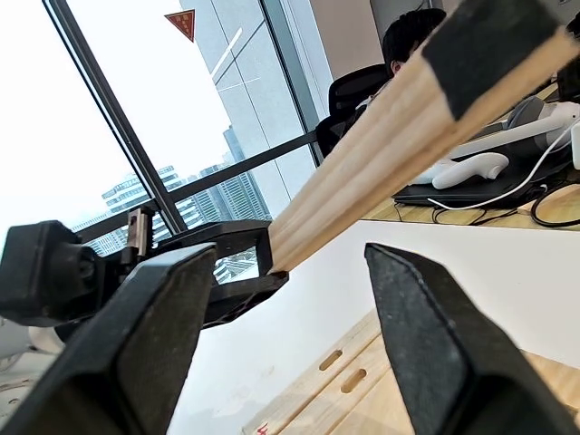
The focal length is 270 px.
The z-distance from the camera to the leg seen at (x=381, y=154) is 8.8 cm.
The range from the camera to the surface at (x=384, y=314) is 8.8 cm.
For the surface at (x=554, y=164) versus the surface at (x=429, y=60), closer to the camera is the surface at (x=429, y=60).
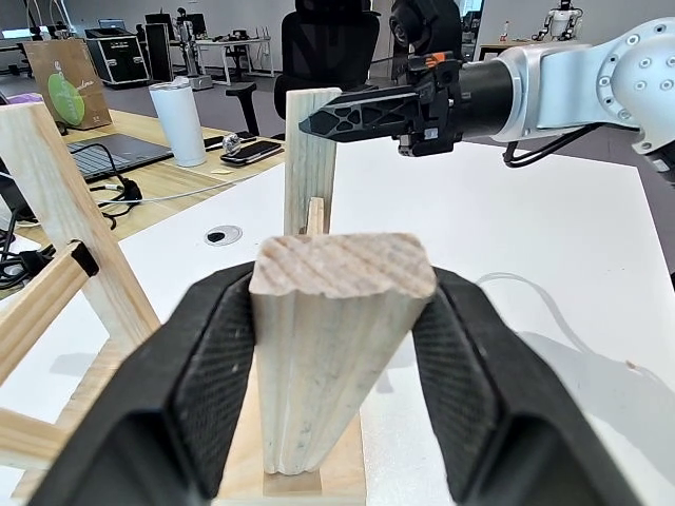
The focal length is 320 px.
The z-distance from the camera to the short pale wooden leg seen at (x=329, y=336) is 8.3 cm.
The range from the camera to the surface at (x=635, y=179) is 62.4 cm.
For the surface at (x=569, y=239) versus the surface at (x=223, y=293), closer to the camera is the surface at (x=223, y=293).
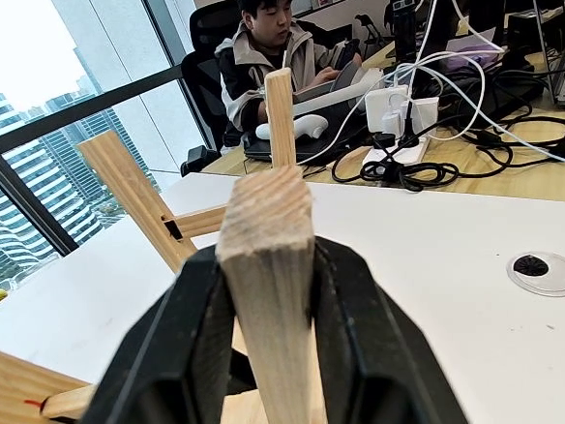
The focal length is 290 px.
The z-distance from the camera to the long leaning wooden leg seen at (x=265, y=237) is 7.0 cm.
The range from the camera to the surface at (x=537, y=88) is 61.6 cm.
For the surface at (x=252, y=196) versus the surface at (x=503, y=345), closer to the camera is the surface at (x=252, y=196).
